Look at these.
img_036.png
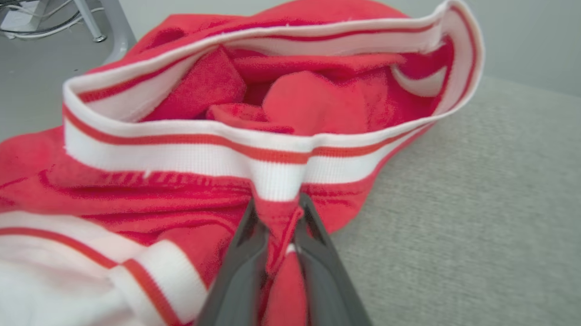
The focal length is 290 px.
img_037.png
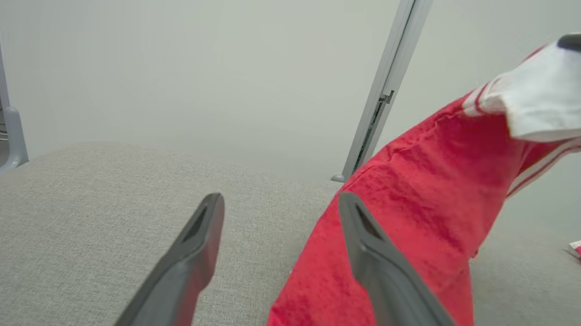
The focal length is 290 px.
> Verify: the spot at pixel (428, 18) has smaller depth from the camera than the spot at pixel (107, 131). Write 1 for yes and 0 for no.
1
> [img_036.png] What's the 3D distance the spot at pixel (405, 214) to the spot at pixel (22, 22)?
Roughly 1388 mm
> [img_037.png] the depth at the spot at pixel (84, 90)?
Roughly 781 mm
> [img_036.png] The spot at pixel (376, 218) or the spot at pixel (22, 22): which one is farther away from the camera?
The spot at pixel (22, 22)
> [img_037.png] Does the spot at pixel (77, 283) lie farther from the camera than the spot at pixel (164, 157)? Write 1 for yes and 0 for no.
0
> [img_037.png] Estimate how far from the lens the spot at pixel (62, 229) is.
Roughly 266 mm
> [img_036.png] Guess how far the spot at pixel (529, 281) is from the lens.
Roughly 122 mm
